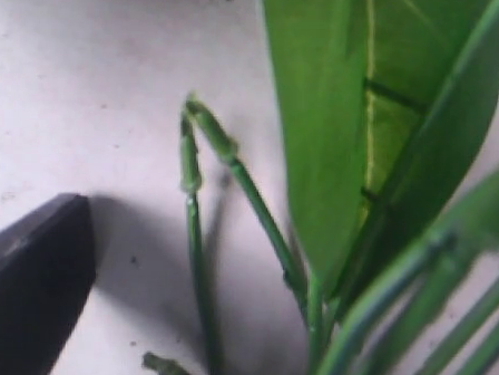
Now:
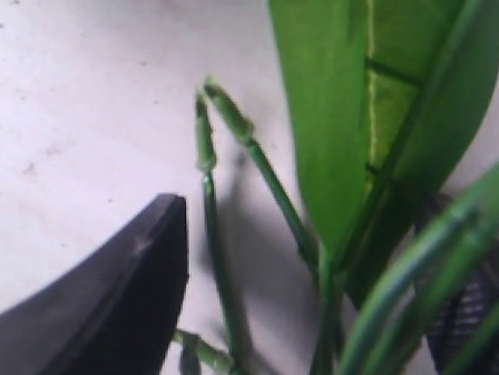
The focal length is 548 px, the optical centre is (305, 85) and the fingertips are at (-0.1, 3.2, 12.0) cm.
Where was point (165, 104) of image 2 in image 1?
[126, 147]
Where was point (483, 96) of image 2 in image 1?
[483, 123]
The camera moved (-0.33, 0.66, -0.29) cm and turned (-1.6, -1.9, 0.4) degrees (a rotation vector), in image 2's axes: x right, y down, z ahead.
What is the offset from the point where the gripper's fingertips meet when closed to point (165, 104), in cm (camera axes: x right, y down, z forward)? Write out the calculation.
In image 1: (126, 147)
Lens distortion: small
Without the rotation = (126, 147) rotated by (1.6, 1.9, -0.4) degrees = (147, 132)
Parallax in y = 132 - 104 = 28 px
Pixels from centre = 132 - 85 = 47 px
Depth = (focal length · move down - pixels from centre · move ahead) / parallax = (548 · 0.66 - 47 · (-0.29)) / 28 = (361.68 - (-13.63)) / 28 = 375.31 / 28 = 13.4 cm
Right of the camera = (x - centre x) · depth / focal length = (165 - 305) · 13.4 / 548 = -3.4 cm
Down from the camera = (y - centre y) · depth / focal length = (104 - 85) · 13.4 / 548 = 0.5 cm
From the fingertips = (right, down, depth) - fingertips = (-3.4, 0.5, 13.4) - (-0.1, 3.2, 12.0) = (-3.3, -2.7, 1.4) cm
Would closing now pinch that exact spot? no
